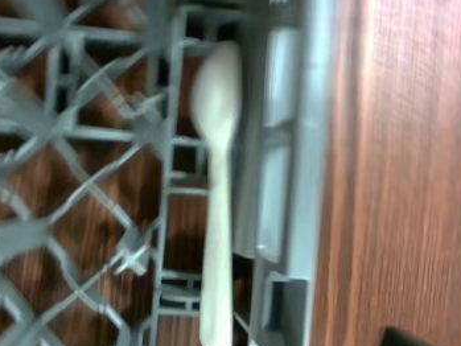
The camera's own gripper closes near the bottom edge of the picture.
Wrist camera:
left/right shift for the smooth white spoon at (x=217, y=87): 1.8 cm right
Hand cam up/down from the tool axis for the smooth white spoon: up
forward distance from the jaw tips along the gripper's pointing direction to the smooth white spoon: 14.3 cm
